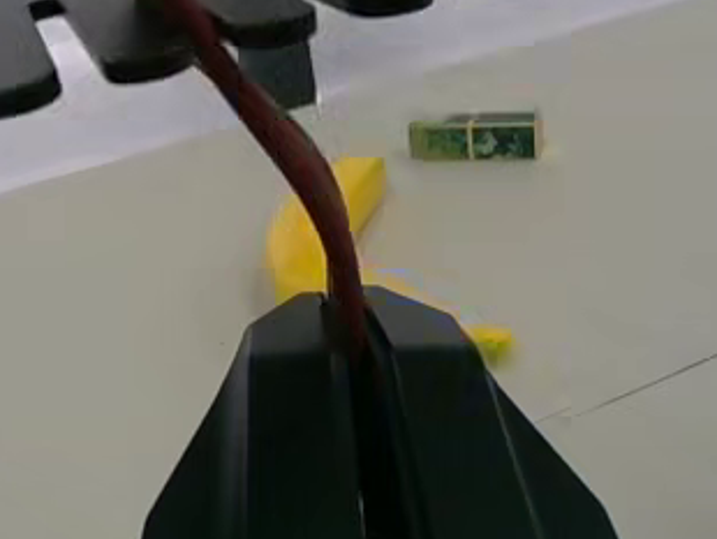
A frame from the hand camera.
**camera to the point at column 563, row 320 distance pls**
37.4cm or so.

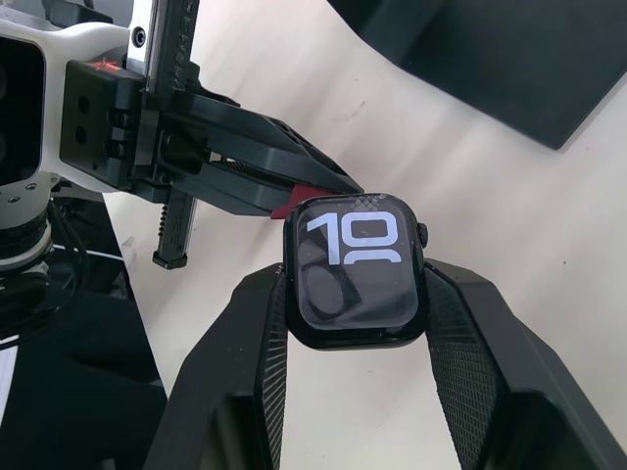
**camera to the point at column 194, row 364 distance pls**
6.2cm or so.

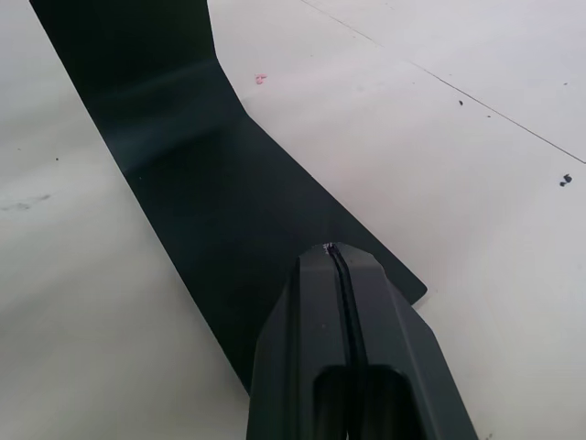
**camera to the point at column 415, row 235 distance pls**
12.8cm or so.

